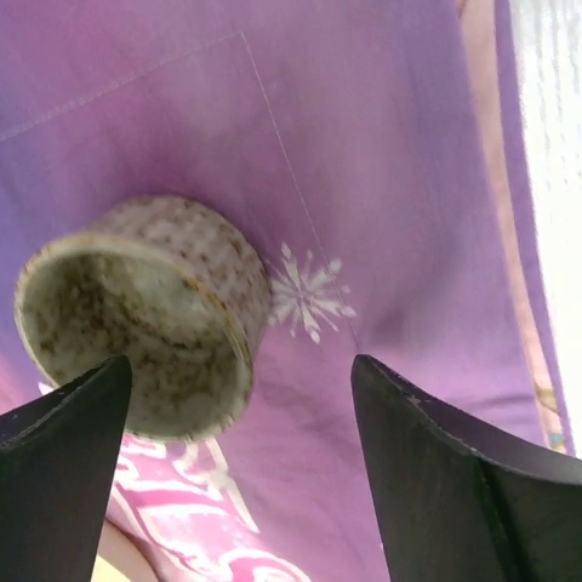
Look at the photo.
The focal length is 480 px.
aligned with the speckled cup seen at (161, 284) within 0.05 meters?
Yes.

